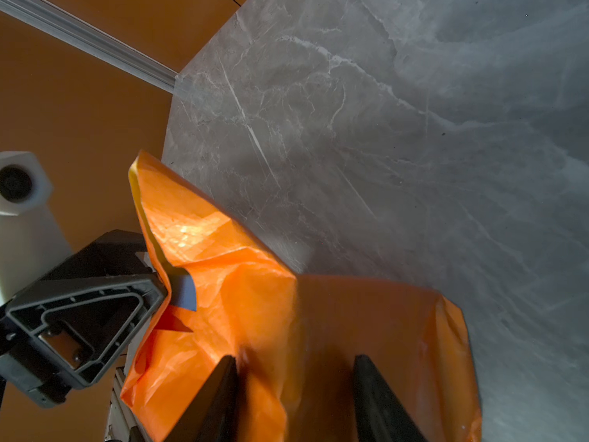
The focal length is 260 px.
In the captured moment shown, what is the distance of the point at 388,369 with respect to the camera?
0.10 metres

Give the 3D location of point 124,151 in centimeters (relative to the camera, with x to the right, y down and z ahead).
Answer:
(-42.2, -16.2, 65.4)

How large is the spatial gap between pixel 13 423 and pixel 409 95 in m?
0.90

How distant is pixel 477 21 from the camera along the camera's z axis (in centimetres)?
17.4

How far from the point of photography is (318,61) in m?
0.28

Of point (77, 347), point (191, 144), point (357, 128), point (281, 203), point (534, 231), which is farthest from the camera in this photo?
point (191, 144)

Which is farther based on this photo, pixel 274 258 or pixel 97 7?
pixel 97 7

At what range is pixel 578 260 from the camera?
0.411ft

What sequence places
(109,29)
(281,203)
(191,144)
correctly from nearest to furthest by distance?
(281,203)
(191,144)
(109,29)

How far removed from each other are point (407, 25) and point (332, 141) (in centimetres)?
10.3

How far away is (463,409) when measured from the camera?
138mm

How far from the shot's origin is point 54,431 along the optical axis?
0.59 metres

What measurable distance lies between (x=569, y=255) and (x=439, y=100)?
11.5 cm

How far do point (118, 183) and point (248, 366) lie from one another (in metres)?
0.71

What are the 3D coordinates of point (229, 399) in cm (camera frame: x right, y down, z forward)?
(-2.0, 5.2, 8.2)

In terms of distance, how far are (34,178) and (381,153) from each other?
0.808 feet

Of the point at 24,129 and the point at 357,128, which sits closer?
the point at 357,128

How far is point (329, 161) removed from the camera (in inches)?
9.85

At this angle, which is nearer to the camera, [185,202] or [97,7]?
[185,202]

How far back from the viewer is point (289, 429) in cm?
6.9

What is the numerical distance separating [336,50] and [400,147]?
135mm

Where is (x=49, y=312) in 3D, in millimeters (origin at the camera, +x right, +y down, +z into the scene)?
(-139, 48, 149)

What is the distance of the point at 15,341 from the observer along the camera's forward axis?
15.5 cm
